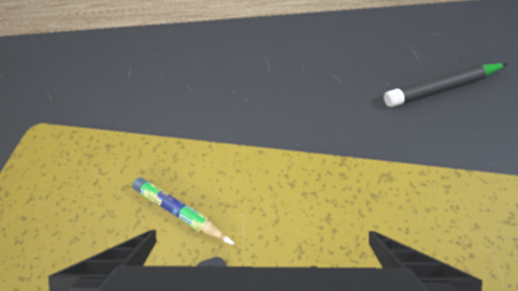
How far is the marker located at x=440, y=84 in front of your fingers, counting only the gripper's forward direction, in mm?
approximately 170 mm
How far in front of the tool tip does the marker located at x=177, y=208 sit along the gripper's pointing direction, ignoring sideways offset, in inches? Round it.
approximately 4 in
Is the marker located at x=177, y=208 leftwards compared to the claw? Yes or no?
yes
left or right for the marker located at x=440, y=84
right
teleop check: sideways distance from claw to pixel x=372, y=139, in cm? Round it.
right by 10 cm
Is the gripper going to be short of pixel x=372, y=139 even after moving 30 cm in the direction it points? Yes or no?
no
